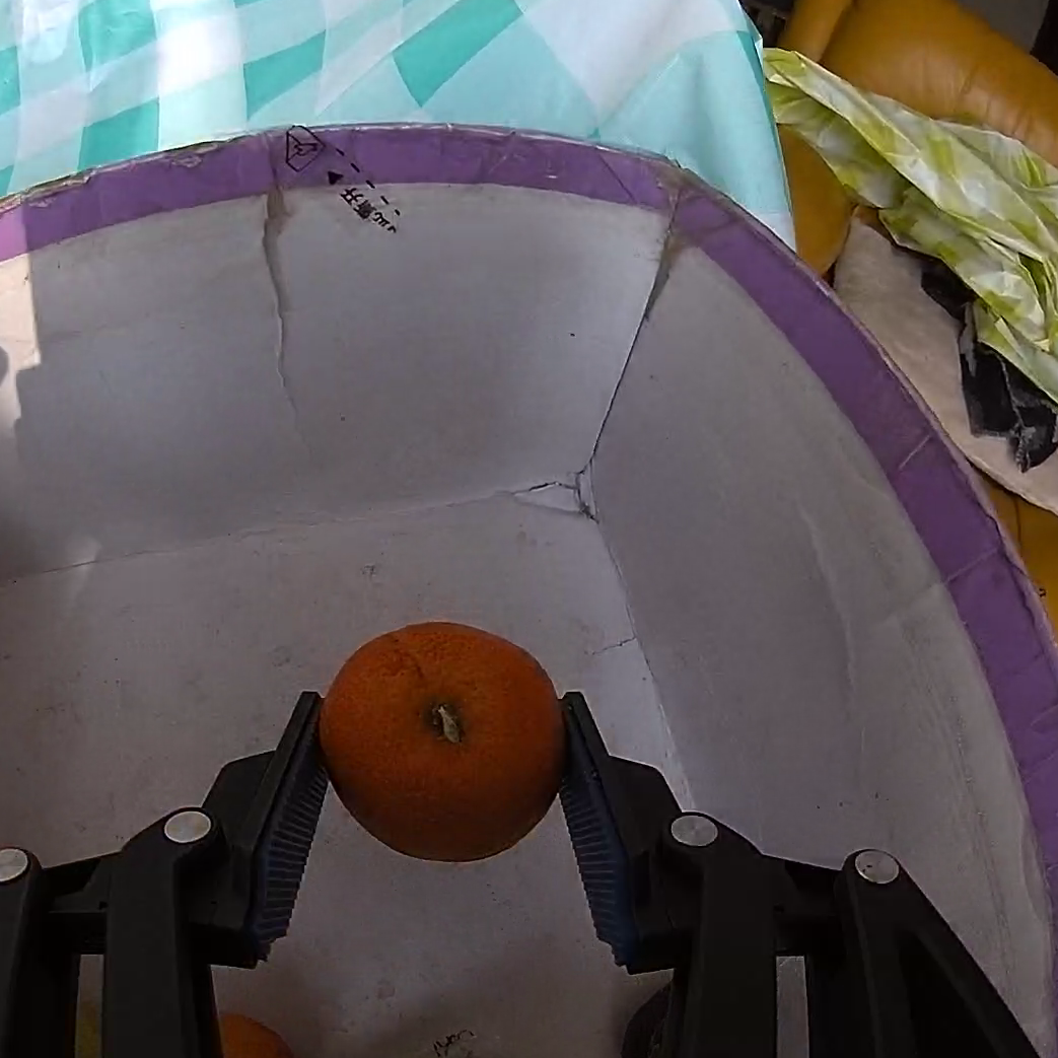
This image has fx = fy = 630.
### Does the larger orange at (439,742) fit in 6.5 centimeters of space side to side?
Yes.

